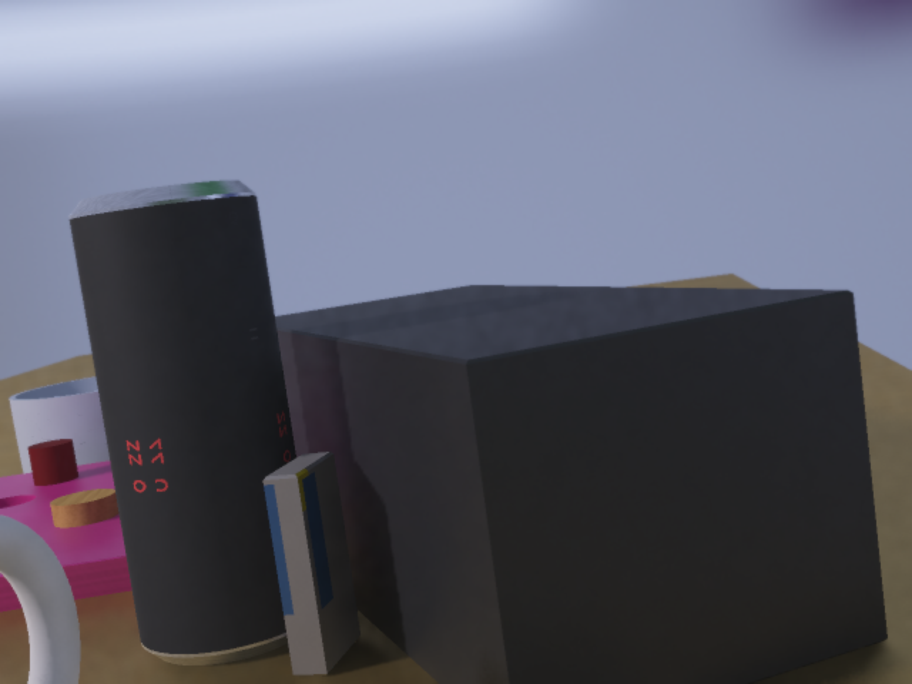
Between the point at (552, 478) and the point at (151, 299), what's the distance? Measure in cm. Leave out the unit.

12.9

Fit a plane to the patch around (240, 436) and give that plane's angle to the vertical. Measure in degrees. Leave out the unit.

0

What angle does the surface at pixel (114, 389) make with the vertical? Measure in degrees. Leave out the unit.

0

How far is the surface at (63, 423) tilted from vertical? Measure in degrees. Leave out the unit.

0

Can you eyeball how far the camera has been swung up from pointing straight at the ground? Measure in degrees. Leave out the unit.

84

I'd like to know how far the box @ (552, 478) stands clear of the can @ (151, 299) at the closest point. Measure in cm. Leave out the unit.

1.0

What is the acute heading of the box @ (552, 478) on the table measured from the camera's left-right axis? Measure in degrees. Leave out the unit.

68

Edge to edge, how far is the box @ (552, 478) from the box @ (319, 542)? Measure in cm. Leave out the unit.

0.6

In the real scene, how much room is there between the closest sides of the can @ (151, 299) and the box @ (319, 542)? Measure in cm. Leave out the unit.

0.7

